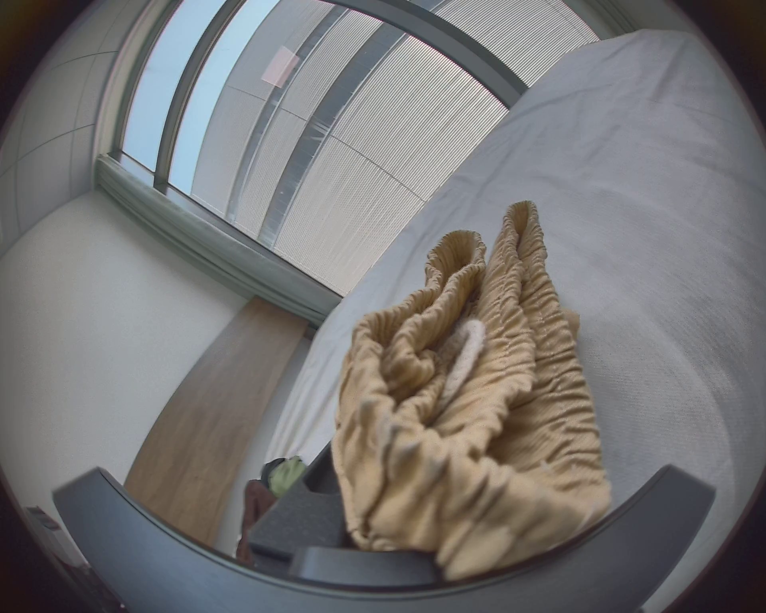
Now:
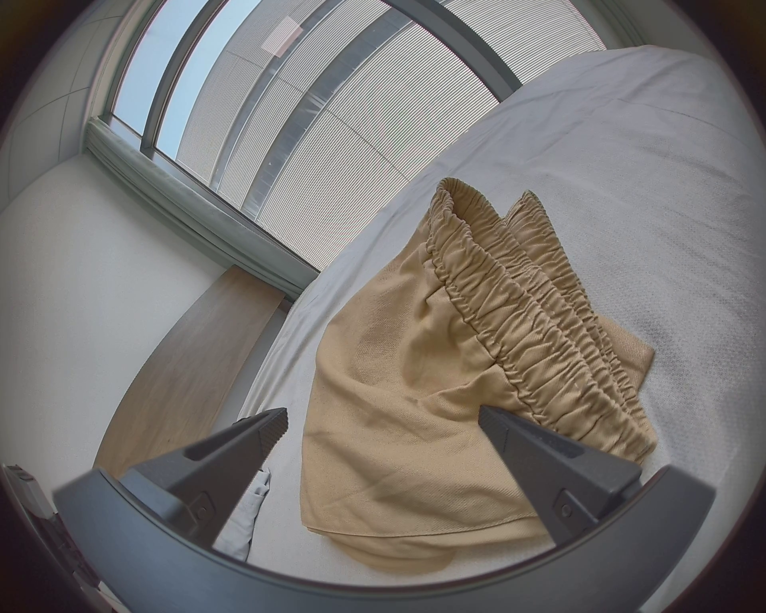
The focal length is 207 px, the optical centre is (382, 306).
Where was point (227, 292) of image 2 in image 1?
[250, 324]
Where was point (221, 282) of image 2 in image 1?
[243, 314]
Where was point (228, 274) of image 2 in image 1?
[250, 305]
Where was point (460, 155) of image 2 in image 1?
[483, 167]
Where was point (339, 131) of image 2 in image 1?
[350, 153]
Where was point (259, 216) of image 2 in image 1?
[275, 244]
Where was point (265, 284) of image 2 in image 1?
[287, 312]
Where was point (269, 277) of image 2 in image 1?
[290, 306]
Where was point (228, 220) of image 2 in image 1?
[246, 251]
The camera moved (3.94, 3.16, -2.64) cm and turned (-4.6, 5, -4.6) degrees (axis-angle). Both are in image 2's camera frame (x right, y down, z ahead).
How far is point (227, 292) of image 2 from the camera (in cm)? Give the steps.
In image 1: (250, 324)
Lens distortion: too large to triangulate
Depth ≈ 99.4 cm
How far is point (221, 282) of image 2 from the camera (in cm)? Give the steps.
In image 1: (243, 314)
Lens distortion: too large to triangulate
Depth ≈ 99.6 cm
